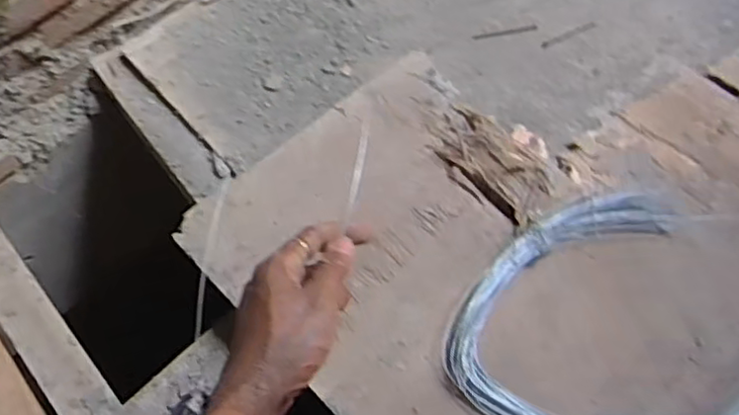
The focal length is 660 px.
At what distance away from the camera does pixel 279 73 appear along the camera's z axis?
3.223 feet

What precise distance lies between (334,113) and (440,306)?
31.2 cm

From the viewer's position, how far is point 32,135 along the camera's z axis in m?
0.971

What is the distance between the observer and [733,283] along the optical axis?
0.914 m

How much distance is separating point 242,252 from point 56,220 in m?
0.473

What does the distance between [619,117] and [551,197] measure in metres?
0.210

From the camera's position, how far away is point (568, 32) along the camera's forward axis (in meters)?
1.087

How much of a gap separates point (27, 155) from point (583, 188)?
0.819 meters

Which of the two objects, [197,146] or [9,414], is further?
[197,146]

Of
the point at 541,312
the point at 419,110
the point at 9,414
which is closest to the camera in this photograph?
the point at 9,414

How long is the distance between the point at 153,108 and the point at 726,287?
0.804 meters

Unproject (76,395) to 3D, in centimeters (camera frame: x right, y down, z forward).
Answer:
(-34.4, 22.2, 72.8)

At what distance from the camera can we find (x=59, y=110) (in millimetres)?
993

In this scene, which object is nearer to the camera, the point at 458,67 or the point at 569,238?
the point at 569,238

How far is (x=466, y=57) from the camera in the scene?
104.1 cm

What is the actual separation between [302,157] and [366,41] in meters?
0.249

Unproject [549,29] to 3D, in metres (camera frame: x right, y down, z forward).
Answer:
(0.272, -0.276, 1.082)

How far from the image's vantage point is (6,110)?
36.53 inches

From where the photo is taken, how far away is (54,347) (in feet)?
2.466

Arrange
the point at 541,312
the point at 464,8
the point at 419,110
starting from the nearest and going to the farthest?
the point at 541,312
the point at 419,110
the point at 464,8

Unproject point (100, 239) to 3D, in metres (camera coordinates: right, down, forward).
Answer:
(-0.491, 0.059, 1.143)

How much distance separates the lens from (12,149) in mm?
949

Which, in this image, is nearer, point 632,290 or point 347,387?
point 347,387
